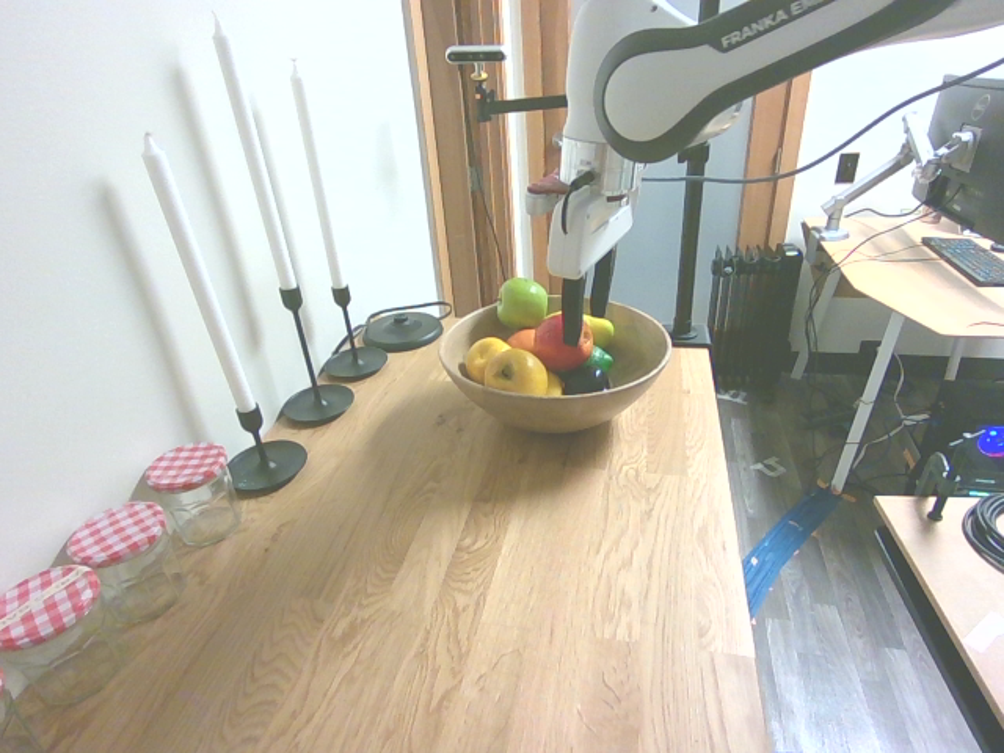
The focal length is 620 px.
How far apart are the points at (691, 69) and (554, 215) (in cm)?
18.4
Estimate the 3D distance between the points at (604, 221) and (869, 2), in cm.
30.0
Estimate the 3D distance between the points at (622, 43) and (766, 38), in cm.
10.9
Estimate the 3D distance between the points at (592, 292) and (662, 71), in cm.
33.0
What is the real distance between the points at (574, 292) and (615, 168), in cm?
13.2
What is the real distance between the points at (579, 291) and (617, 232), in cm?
9.8
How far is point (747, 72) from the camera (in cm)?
44.7
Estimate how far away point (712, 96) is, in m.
0.462
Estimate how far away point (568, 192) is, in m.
0.586
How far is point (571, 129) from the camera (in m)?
0.617
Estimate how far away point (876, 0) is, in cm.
40.1
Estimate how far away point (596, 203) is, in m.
0.618
